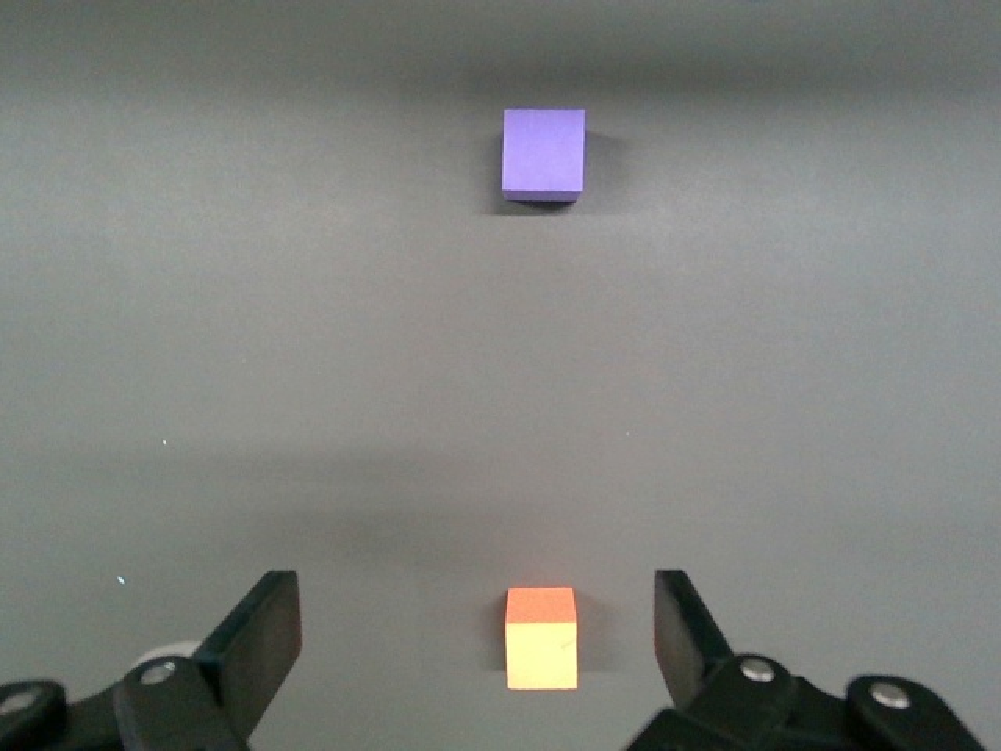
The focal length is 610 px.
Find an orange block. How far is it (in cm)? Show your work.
Position in the image: (540, 621)
Edges: (541, 589), (541, 689)
Size in pixels = 689 - 589 = 100 px
Actual size ≈ 8.3 cm
Distance = focal length · actual size / size in pixels = 610 · 8.3 / 100 = 50.6 cm
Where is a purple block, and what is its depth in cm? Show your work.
Position in the image: (543, 140)
Edges: (502, 155), (584, 155)
Size in pixels = 584 - 502 = 82 px
Actual size ≈ 6.1 cm
Distance = focal length · actual size / size in pixels = 610 · 6.1 / 82 = 45.4 cm
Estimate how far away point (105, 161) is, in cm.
52.7
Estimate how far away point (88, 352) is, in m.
0.555
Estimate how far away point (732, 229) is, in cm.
51.0
